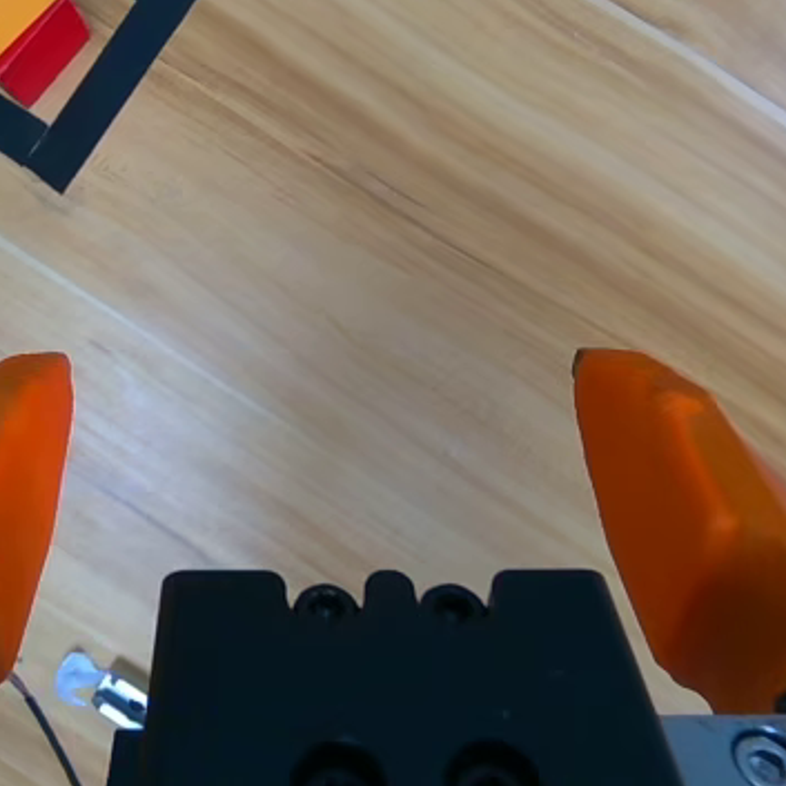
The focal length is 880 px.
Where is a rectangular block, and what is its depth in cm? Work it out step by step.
Location: (54, 41)
Opposite edges: (5, 90), (82, 16)
Size in the image = √((82 − 5)² + (90 − 16)²) = 107 px
Real size ≈ 4.1 cm
Distance = focal length × real size ÷ size in the image = 880 × 4.1 ÷ 107 = 33.7 cm
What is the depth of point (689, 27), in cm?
35.6
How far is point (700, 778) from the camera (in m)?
0.072
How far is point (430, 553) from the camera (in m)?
0.349
